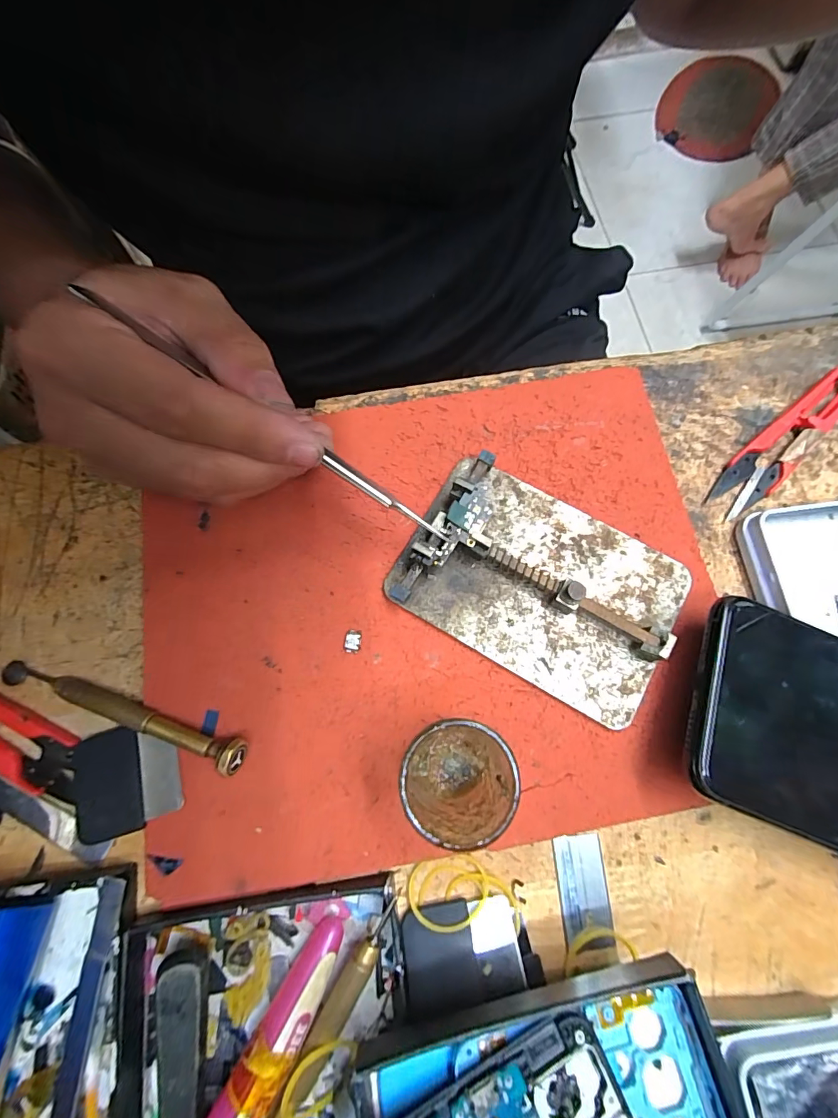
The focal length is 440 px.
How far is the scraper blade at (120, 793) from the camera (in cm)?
18.0
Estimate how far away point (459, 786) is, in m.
0.141
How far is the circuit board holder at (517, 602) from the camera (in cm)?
19.3
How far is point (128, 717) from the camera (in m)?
0.177
